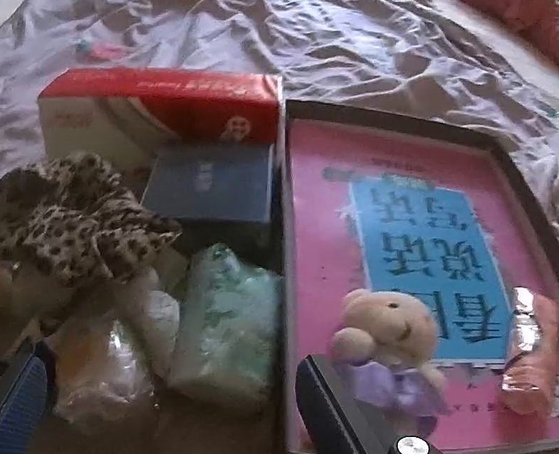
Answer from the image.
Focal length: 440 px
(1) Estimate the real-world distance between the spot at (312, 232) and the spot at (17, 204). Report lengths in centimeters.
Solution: 19.1 centimeters
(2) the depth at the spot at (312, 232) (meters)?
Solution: 0.304 meters
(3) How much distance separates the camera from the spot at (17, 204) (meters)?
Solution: 0.204 meters
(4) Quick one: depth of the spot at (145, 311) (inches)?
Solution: 7.6 inches
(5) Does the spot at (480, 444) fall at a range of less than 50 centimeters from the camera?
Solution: yes
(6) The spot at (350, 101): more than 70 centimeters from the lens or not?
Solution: no
